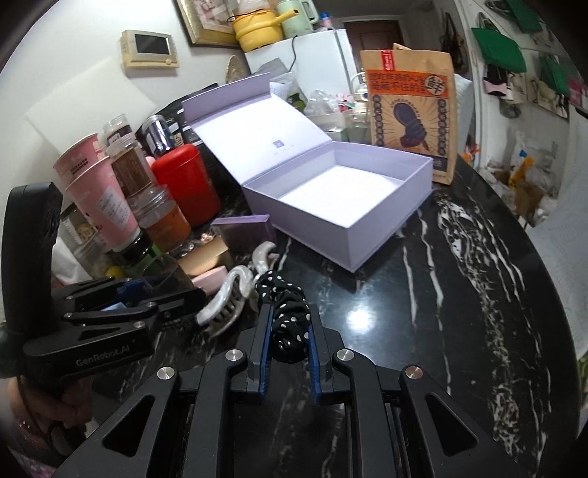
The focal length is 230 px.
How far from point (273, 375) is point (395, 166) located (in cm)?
36.3

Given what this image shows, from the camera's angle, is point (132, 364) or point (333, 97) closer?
point (132, 364)

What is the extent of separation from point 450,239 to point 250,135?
386 millimetres

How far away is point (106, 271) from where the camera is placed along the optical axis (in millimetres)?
334

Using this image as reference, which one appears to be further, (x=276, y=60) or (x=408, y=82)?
(x=276, y=60)

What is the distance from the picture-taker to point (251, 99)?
0.440m

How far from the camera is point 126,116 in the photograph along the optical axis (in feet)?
1.225

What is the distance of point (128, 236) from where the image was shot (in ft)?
0.911

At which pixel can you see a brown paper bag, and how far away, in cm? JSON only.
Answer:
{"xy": [411, 109], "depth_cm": 27.4}

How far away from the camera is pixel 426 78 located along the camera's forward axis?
0.715 feet

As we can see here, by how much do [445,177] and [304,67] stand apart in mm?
915

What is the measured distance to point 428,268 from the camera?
0.694ft

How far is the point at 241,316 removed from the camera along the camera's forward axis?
0.236 metres

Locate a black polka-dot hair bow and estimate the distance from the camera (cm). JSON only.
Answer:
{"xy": [282, 312], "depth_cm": 11.2}

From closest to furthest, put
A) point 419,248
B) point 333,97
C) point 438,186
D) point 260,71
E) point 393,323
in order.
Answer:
1. point 393,323
2. point 419,248
3. point 438,186
4. point 333,97
5. point 260,71

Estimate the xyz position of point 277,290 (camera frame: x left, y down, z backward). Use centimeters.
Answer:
(0.7, 2.3, -13.4)

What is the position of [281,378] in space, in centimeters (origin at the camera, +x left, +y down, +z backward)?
(0.7, 11.0, -17.3)

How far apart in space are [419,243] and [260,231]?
199mm

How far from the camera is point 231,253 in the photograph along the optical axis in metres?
0.326
